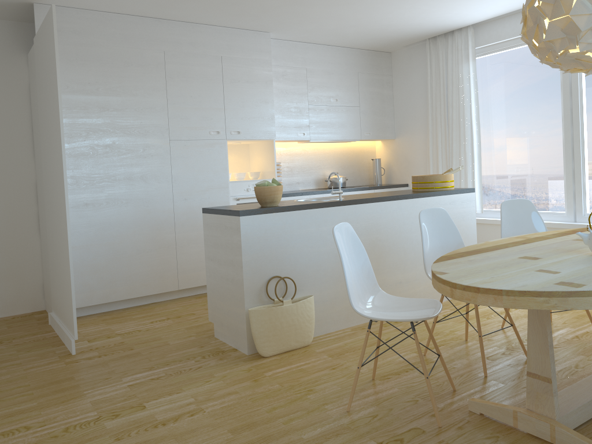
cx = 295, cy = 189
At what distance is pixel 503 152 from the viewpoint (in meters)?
5.64

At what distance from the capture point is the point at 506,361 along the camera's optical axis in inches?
119

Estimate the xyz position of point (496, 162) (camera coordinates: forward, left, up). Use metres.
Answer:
(5.72, -2.24, 0.30)

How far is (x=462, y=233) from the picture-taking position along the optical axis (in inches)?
179

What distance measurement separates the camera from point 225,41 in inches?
206

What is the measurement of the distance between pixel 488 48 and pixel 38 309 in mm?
5359

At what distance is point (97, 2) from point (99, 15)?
0.79ft

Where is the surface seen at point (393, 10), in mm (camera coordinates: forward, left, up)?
(4977, -948, 1747)

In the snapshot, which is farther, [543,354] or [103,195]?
[103,195]

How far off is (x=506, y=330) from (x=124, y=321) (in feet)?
9.89

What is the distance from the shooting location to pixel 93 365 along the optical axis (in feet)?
10.9

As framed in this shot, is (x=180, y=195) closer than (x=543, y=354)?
No

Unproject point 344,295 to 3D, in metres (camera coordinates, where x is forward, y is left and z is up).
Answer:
(3.80, -0.36, -0.79)

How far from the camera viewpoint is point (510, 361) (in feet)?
9.90

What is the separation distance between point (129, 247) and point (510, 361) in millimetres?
3293

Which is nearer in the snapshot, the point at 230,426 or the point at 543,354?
the point at 543,354

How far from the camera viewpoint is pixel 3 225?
184 inches

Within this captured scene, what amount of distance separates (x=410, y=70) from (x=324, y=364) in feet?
14.8

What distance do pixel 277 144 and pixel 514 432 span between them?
4521 mm

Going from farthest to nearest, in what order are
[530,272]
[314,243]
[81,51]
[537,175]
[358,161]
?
[358,161]
[537,175]
[81,51]
[314,243]
[530,272]

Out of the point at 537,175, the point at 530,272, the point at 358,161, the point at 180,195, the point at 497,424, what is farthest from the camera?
the point at 358,161

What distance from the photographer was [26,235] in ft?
15.6

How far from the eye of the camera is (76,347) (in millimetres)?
3699
